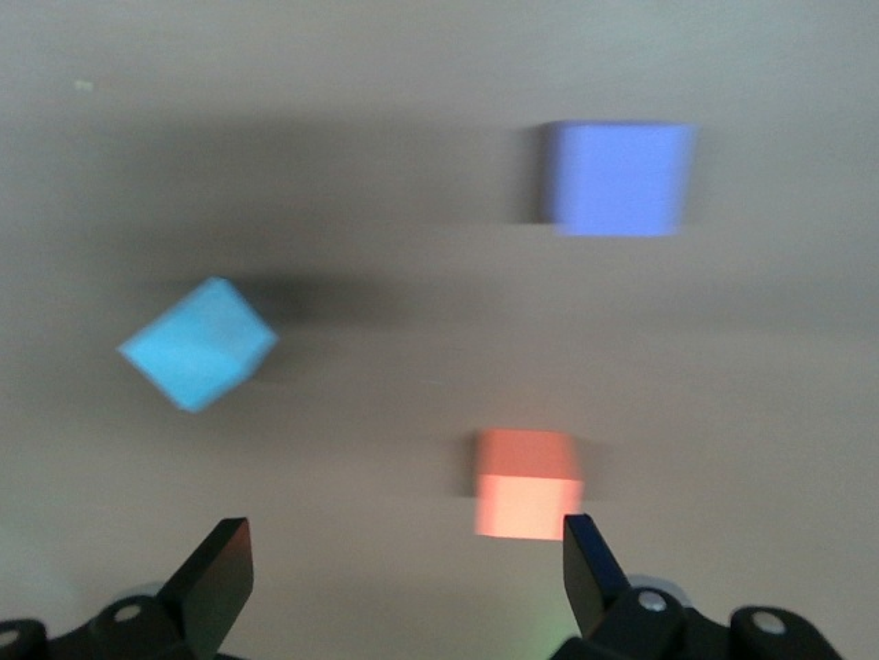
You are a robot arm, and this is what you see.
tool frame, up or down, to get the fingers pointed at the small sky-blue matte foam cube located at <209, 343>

up

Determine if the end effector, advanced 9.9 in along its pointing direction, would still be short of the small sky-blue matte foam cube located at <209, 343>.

no

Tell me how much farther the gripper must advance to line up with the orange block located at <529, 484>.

21.8 cm

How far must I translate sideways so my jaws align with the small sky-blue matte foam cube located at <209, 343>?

left by 14.1 cm

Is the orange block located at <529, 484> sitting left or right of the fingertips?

right

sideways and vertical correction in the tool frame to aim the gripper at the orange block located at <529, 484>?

right by 7.6 cm, down by 7.8 cm

